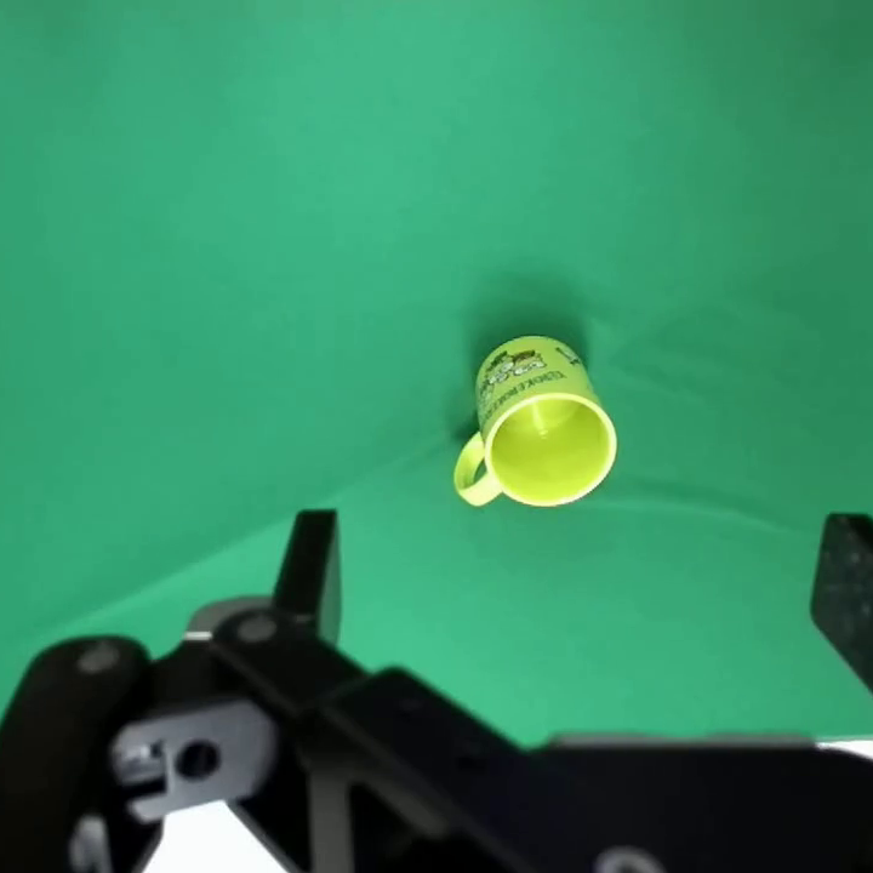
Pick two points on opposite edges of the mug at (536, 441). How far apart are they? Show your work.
True size ≈ 12.0 cm
Opposite edges: (534, 506), (541, 336)
Apparent size = √((541 − 534)² + (506 − 336)²) = 170 px
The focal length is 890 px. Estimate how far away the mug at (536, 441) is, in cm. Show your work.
Distance from the camera = focal length × true size ÷ apparent size = 890 × 12.0 ÷ 170 = 62.8 cm
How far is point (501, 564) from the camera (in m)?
0.747
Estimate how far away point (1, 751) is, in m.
0.090
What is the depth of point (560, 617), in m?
0.778
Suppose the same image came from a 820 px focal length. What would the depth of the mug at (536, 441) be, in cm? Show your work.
Distance from the camera = focal length × true size ÷ apparent size = 820 × 12.0 ÷ 170 = 57.9 cm
